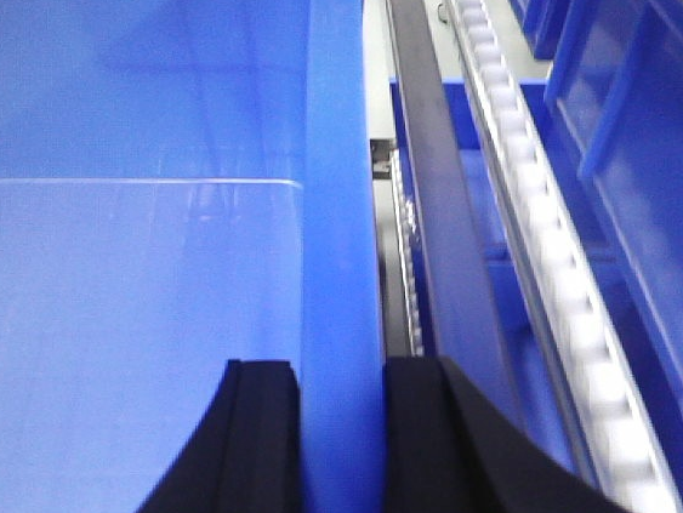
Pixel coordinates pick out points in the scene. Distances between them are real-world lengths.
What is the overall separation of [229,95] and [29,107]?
0.092 meters

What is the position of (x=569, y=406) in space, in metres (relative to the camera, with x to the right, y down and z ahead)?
(0.137, 0.090, 0.366)

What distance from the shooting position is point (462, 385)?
0.101 m

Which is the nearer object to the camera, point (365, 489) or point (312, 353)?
point (365, 489)

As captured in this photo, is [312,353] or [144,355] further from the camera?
[144,355]

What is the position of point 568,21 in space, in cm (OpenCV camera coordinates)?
(20.0, -20.8, 52.6)

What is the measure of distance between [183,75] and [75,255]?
0.111 m

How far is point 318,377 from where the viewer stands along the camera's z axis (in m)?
0.114

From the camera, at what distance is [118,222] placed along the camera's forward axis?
1.029 ft

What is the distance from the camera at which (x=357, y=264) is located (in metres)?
0.141

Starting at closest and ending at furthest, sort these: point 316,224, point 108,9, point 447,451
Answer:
1. point 447,451
2. point 316,224
3. point 108,9

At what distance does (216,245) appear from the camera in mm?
309

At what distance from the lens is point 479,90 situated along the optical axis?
546 millimetres

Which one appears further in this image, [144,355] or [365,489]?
[144,355]

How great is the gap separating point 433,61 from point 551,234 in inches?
6.25

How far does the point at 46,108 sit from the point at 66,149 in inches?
1.19

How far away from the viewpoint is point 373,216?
153mm

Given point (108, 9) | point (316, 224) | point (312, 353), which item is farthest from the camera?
point (108, 9)

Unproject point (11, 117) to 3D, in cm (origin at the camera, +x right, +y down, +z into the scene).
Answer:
(-15.5, -6.6, 27.8)

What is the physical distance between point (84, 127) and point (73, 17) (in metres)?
0.065

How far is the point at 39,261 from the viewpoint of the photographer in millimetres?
303

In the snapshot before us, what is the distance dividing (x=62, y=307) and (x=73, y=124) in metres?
0.089

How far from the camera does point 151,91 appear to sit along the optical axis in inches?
10.69
